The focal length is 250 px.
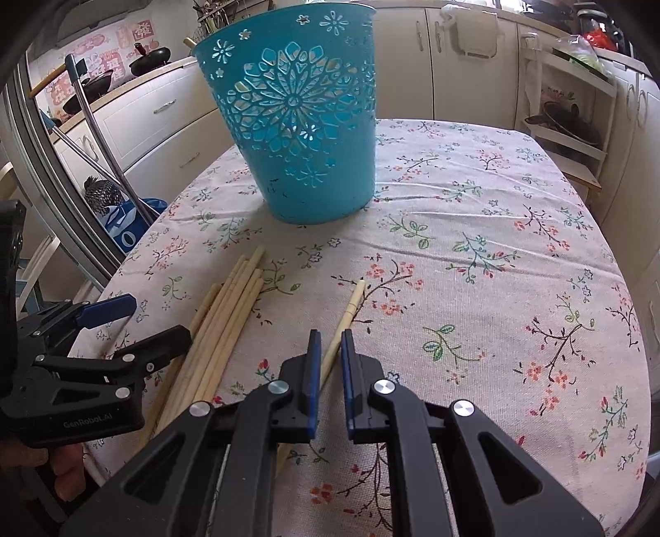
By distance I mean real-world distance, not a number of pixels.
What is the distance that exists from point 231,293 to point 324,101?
134 mm

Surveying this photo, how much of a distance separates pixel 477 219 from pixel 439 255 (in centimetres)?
5.3

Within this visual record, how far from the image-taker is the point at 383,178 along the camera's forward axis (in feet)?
0.739

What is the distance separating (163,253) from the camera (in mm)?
214

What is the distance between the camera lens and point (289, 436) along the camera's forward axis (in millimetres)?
66

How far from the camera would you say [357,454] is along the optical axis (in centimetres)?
9.2

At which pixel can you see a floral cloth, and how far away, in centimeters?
(495, 289), 13.1 centimeters

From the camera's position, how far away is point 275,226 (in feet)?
0.678

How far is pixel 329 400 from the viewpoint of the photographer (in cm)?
11.1

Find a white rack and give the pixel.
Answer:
(565, 140)

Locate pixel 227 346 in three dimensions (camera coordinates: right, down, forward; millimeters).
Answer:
(-61, 41, 137)

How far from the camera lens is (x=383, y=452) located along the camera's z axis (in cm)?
9.0

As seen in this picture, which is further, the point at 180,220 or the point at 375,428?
the point at 180,220

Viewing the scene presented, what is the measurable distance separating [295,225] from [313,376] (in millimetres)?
140

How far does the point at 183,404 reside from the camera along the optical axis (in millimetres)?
113

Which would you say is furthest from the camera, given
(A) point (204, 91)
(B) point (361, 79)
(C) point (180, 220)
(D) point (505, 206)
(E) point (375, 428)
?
(A) point (204, 91)

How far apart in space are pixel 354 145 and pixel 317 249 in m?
0.077

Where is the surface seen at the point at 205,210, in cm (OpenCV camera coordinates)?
(-13.9, -7.3, 24.8)

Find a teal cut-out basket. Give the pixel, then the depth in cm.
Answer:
(300,120), 12.8 cm

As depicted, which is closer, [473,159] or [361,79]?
[361,79]
